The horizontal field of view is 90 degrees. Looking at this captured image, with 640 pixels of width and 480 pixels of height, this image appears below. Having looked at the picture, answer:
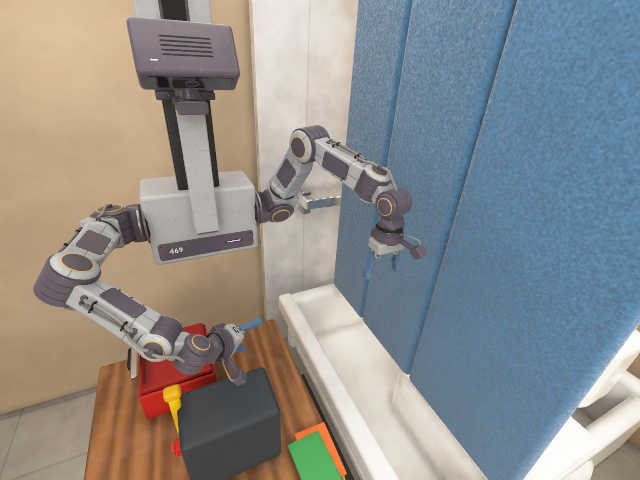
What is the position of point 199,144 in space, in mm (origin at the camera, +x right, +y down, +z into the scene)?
(-285, -226, 755)

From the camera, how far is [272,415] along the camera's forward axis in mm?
736

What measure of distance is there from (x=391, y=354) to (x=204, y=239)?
3.210ft

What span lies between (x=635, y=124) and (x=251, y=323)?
33.73 inches

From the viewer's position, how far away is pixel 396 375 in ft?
5.747

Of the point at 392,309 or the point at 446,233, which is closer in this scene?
the point at 446,233

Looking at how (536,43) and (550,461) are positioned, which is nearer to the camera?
(536,43)

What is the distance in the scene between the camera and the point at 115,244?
30.10 inches

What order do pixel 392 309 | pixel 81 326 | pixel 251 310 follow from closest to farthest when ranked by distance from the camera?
pixel 392 309 < pixel 81 326 < pixel 251 310

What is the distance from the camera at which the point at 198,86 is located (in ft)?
2.042

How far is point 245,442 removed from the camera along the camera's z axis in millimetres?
738

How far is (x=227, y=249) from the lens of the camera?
970 mm

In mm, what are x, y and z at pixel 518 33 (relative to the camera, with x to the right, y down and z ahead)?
(444, -462, 715)

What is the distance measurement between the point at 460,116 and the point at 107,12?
48.95 inches

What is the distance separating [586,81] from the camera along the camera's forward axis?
61.8cm

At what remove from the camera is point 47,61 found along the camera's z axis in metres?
1.113

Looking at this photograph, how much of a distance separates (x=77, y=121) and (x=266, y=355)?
3.740 feet

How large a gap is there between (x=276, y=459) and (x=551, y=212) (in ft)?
2.961

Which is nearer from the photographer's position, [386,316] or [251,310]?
[386,316]

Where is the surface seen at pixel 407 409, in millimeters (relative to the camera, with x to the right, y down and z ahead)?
(402, 778, 1467)

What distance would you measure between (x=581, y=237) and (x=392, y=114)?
0.724 m

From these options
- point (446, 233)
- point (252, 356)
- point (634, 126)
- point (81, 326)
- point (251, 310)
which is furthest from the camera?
point (251, 310)

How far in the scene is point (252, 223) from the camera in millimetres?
964
